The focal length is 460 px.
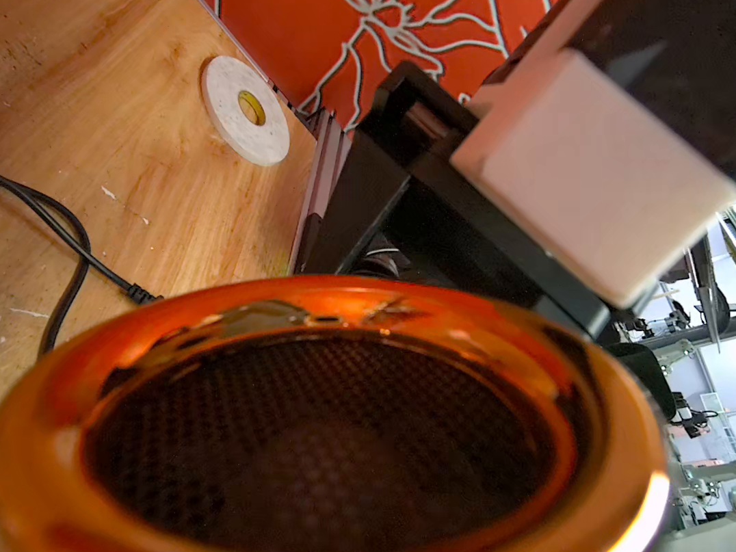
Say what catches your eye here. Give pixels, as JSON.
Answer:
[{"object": "hair dryer", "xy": [321, 475]}]

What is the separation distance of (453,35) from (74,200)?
50.2 cm

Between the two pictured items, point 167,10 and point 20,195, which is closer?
point 20,195

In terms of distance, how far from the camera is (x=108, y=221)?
0.321m

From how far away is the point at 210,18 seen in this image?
1.673 ft

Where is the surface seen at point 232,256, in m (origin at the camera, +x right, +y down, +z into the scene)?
(-0.127, -0.018, 0.421)

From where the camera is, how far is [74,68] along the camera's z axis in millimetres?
333

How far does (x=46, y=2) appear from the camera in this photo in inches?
12.99

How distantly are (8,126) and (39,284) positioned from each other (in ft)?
0.340

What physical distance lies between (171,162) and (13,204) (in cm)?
14.4

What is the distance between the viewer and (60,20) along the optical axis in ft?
1.101

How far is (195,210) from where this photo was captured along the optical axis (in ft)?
1.307

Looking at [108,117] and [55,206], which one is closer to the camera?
[55,206]

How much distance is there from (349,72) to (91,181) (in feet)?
1.398

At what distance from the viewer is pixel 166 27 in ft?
1.444

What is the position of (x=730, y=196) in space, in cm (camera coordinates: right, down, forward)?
(5.3, -1.1, 7.3)

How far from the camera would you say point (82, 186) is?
311 millimetres

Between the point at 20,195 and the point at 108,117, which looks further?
the point at 108,117
